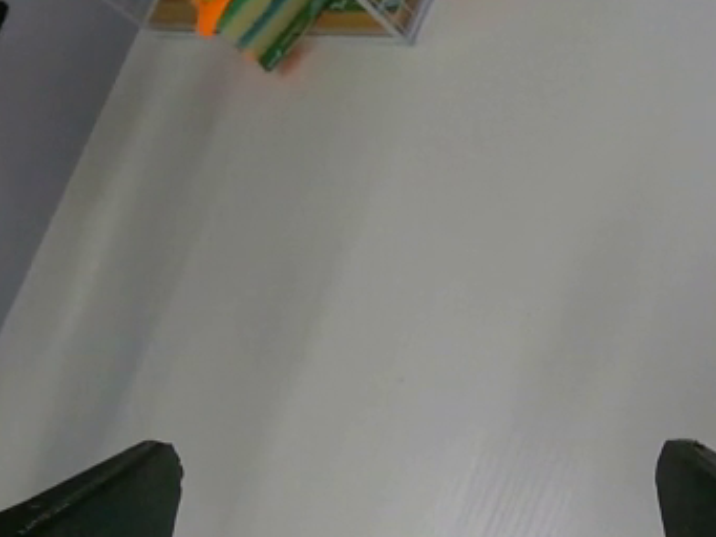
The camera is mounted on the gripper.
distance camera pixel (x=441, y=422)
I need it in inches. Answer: 16.2in
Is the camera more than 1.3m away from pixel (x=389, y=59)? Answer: nope
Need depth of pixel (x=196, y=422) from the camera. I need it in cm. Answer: 52.9cm
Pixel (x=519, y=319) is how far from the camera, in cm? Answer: 40.7cm
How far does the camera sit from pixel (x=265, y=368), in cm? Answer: 50.8cm
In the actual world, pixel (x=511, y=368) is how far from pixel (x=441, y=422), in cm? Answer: 4.6cm
